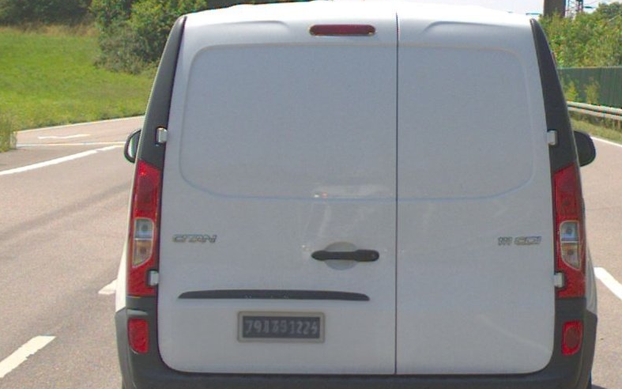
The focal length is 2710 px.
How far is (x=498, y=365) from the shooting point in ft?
31.0

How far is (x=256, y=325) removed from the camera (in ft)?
31.2

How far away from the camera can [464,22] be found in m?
9.52

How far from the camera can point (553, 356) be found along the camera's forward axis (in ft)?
31.0

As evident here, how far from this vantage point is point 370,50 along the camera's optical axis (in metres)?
9.49

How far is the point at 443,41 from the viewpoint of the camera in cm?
949

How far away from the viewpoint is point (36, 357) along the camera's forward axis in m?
14.4

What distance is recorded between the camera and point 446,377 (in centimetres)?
945

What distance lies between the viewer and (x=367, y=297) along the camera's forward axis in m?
9.40

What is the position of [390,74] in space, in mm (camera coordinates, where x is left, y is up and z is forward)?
(-278, 416, 9467)

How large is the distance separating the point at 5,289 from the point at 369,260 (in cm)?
948

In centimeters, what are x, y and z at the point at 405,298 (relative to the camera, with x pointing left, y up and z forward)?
(-33, -36, 939)

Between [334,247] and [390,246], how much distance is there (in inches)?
7.7

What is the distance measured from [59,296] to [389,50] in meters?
8.86

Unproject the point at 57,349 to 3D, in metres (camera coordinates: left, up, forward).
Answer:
(1.37, -0.83, 14.78)
